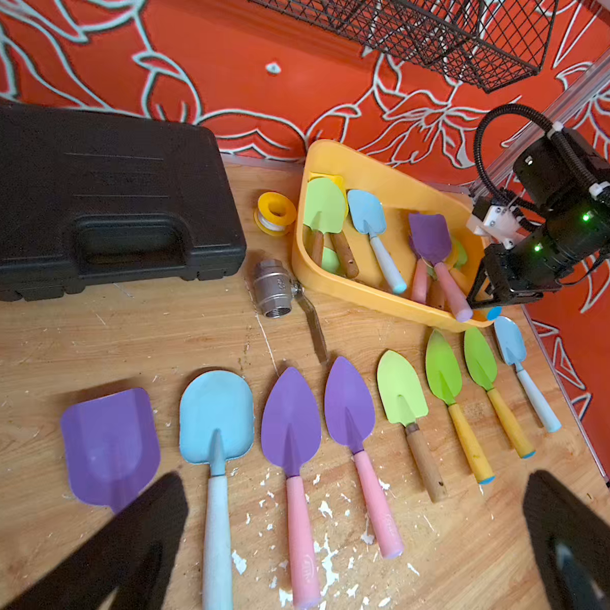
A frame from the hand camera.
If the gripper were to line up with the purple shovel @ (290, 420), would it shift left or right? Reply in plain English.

The purple shovel @ (290, 420) lies to the gripper's left.

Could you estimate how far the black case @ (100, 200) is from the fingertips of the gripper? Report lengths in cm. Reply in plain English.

The gap from the gripper tips to the black case @ (100, 200) is around 38.6 cm.

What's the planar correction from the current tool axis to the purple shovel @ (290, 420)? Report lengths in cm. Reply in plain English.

To line the gripper up with the purple shovel @ (290, 420) in its own frame, it should move 7.2 cm left and 21.7 cm down.

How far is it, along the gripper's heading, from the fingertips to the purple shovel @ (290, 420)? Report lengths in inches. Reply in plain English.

The forward offset of the purple shovel @ (290, 420) from the gripper's fingertips along the gripper's axis is 9.2 in.

